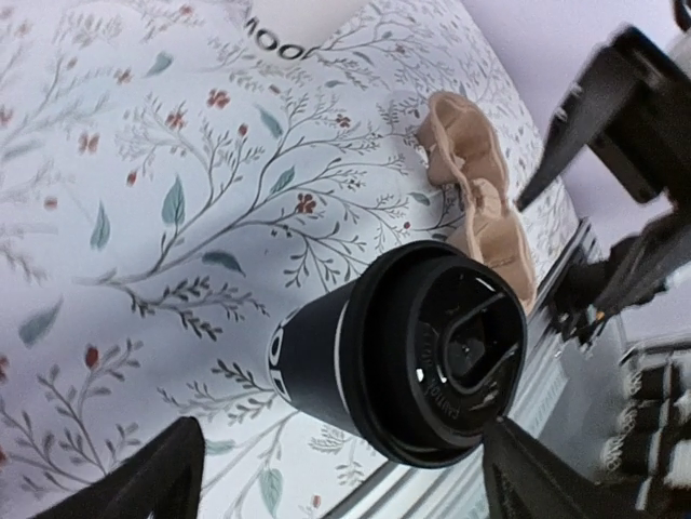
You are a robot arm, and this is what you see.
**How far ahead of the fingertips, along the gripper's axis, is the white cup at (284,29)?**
20.5 centimeters

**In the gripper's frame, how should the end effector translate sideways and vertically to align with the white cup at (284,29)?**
4.1 centimeters left, then 13.3 centimeters up

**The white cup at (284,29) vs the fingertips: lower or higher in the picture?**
higher

